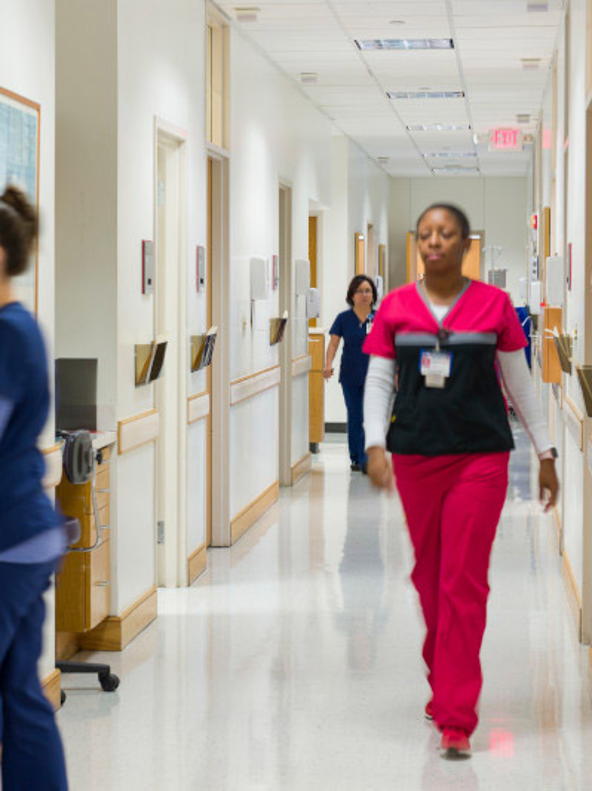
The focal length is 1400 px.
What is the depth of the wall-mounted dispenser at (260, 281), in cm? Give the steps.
Edge pixels: (258, 257), (259, 300)
Physical size ≈ 29.3 cm
Apparent size = √((259 - 258)² + (300 - 257)²) = 43 px
Depth = focal length · physical size / apparent size = 1400 · 29.3 / 43 = 954.0 cm
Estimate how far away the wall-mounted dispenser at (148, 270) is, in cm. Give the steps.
Edge pixels: (148, 239), (147, 294)
Physical size ≈ 26.0 cm
Apparent size = √((148 - 147)² + (294 - 239)²) = 55 px
Depth = focal length · physical size / apparent size = 1400 · 26.0 / 55 = 661.8 cm
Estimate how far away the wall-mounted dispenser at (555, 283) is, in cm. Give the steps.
Edge pixels: (555, 254), (554, 306)
Physical size ≈ 31.1 cm
Apparent size = √((555 - 554)² + (306 - 254)²) = 52 px
Depth = focal length · physical size / apparent size = 1400 · 31.1 / 52 = 837.3 cm
